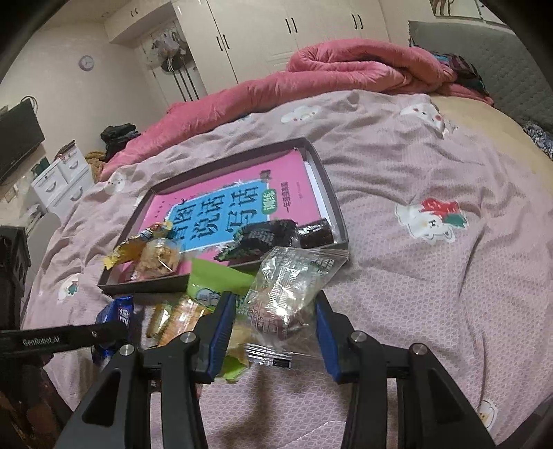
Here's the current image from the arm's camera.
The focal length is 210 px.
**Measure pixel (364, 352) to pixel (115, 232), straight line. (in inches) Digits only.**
16.6

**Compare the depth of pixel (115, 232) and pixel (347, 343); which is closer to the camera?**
pixel (347, 343)

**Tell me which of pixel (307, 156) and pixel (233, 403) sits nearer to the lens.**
pixel (233, 403)

